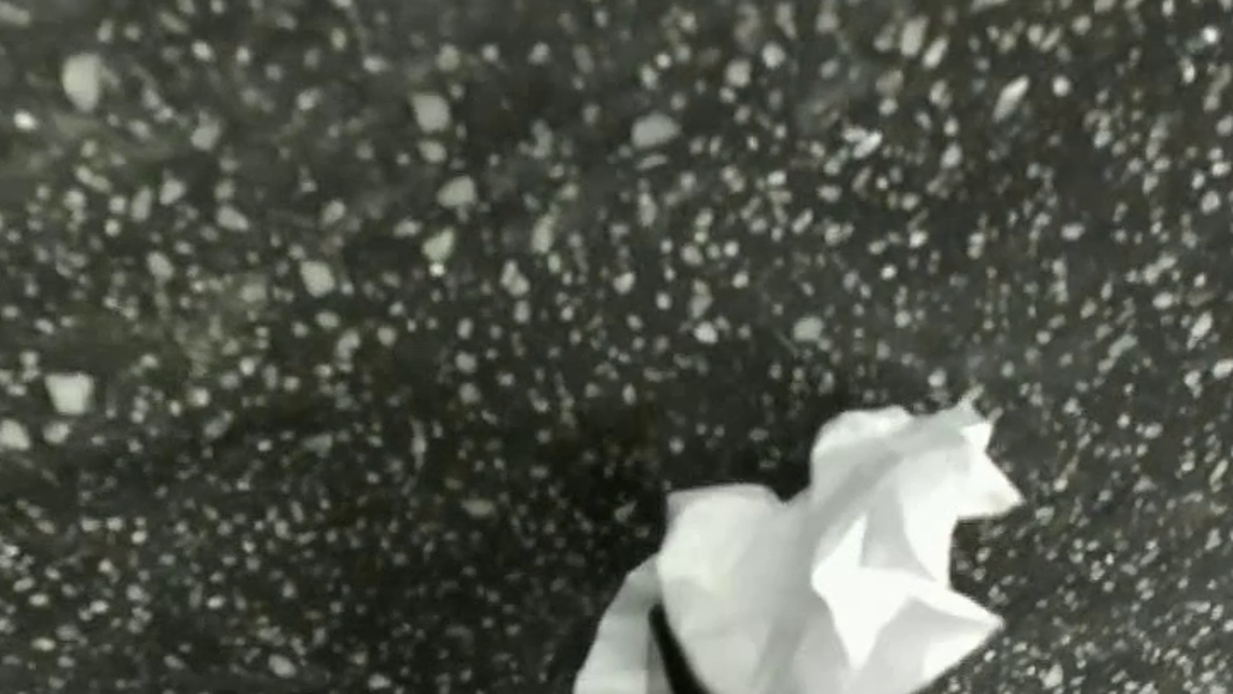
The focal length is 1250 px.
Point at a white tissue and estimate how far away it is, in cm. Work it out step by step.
Pixel: (823, 623)
Opposite edges: (658, 553), (991, 632)
Size in pixels = √((991 - 658)² + (632 - 553)²) = 342 px
Physical size ≈ 3.9 cm
Distance from the camera = focal length · physical size / size in pixels = 1250 · 3.9 / 342 = 14.3 cm
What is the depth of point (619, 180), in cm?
13.8
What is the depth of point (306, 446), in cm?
15.6
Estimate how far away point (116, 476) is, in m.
0.155
